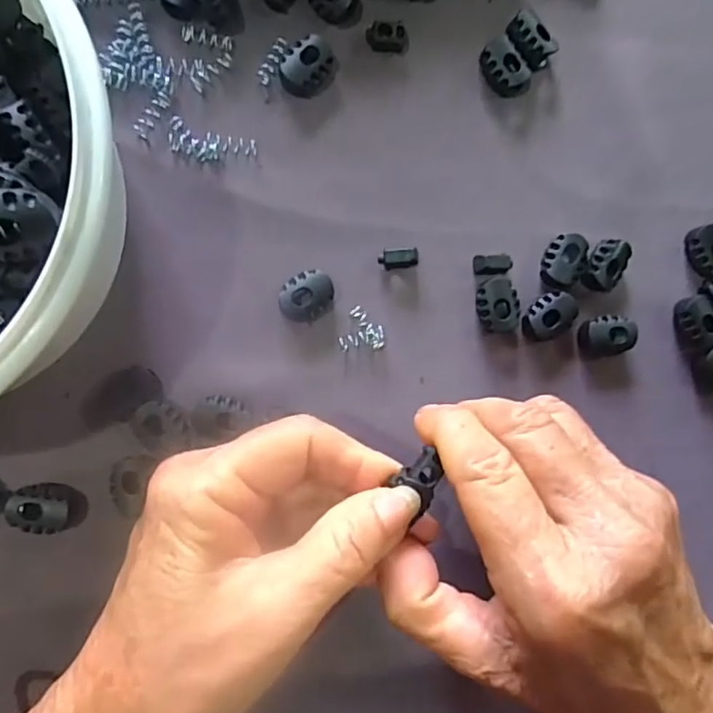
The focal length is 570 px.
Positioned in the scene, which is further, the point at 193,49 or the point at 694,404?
the point at 694,404

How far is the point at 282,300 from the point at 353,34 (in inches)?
4.45

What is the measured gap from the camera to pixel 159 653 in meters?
0.15

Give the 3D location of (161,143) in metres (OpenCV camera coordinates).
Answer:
(-0.075, -0.082, 0.221)

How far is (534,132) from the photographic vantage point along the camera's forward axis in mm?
244

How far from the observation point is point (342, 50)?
23.1 cm

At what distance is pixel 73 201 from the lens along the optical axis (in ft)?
0.48

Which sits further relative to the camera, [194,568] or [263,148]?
[263,148]

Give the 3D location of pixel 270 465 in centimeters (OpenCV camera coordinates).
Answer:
(-2.6, 3.3, 17.4)

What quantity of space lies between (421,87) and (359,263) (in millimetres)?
77

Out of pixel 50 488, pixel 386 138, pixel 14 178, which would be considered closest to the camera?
pixel 14 178

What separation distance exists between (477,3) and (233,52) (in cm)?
10.3

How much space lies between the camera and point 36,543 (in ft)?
0.69

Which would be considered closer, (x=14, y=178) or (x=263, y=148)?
(x=14, y=178)

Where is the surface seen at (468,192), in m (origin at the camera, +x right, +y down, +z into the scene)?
(0.046, -0.068, 0.238)

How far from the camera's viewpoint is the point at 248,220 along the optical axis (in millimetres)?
225

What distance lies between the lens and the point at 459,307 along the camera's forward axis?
23.7 centimetres

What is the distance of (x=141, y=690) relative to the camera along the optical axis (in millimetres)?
147

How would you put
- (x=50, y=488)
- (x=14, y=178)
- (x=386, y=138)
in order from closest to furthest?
(x=14, y=178), (x=50, y=488), (x=386, y=138)

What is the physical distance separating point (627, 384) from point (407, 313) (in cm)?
10.2

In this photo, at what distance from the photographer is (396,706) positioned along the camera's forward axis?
0.24 m

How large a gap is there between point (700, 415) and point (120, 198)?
0.837ft

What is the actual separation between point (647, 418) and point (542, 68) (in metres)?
0.16
